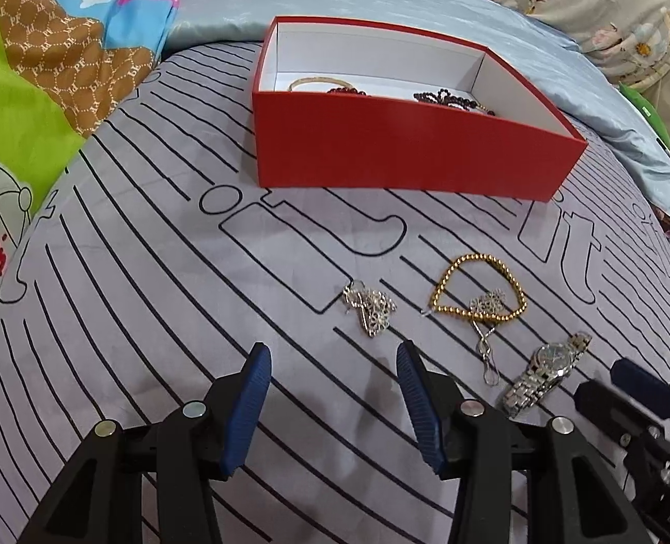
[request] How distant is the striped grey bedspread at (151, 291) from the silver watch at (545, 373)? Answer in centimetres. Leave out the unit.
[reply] 20.8
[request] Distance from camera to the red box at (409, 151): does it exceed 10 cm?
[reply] yes
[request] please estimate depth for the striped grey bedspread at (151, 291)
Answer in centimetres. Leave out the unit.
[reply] 14.1
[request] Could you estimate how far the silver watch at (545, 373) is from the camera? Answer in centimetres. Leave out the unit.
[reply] 13.5
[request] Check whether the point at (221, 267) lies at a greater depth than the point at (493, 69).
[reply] no
